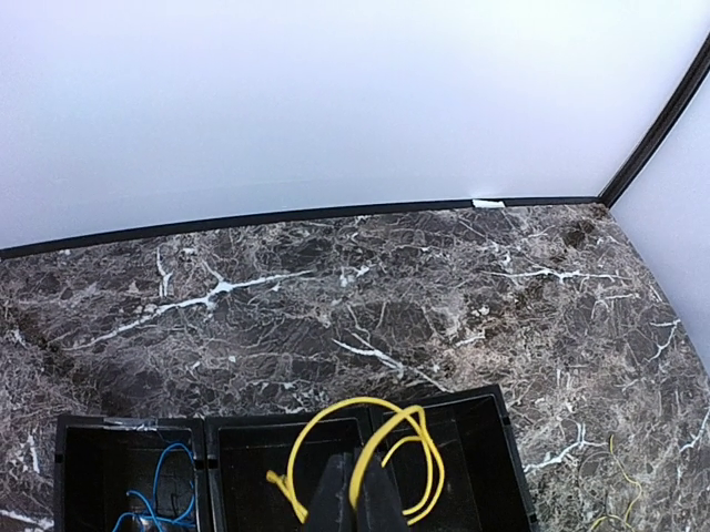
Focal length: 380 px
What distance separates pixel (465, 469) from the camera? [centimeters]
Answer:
32.3
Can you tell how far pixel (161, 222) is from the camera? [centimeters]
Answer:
45.1
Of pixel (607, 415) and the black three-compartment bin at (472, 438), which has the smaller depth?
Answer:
black three-compartment bin at (472, 438)
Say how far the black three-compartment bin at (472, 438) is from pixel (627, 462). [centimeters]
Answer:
25.4
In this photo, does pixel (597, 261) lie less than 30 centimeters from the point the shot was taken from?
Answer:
No
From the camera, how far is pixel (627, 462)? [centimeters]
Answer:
34.4
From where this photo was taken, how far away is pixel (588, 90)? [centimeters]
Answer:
45.7
